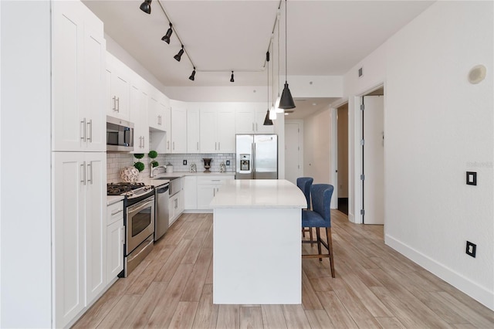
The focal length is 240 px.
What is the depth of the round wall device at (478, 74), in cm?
209.6
